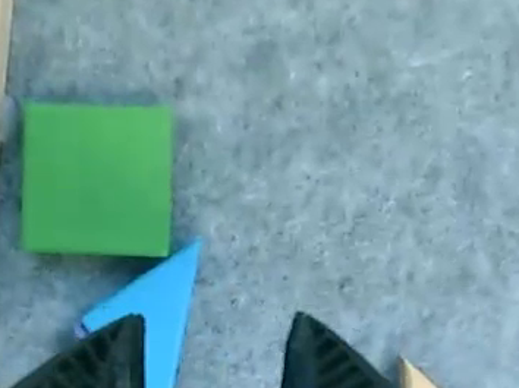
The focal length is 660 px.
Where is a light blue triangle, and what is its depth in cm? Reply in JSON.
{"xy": [159, 296], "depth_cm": 15.9}
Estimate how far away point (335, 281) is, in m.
0.168
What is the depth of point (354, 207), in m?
0.168
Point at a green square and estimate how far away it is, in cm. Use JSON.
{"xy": [96, 161], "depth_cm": 15.7}
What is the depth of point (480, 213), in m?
0.168
